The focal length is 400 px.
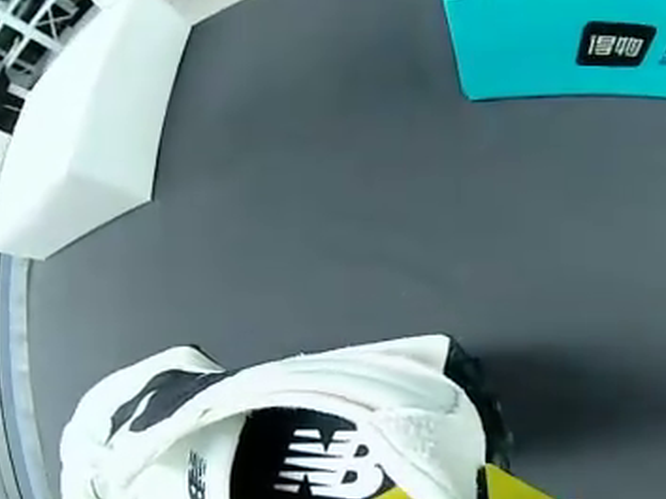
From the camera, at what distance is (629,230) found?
0.253 m

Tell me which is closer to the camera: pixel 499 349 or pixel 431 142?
pixel 499 349

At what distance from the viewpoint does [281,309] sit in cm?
36.6

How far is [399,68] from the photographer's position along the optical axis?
0.370m

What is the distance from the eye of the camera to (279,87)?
429 millimetres

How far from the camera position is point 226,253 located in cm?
40.8

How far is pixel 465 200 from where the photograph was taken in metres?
0.314

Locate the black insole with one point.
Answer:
(307,466)

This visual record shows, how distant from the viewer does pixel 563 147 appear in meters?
0.289

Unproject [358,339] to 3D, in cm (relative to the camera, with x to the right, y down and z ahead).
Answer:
(2.1, 7.6, 32.9)

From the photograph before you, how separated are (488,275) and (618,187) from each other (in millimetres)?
137

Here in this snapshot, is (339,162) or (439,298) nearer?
(439,298)

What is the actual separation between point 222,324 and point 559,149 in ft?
1.171

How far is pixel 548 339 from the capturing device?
10.39 inches

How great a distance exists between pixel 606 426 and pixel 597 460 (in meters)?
0.030

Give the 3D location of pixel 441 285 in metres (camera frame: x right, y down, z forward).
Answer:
(0.087, 0.028, 0.308)

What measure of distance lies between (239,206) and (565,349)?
339 millimetres

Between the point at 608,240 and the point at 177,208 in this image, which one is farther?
the point at 177,208
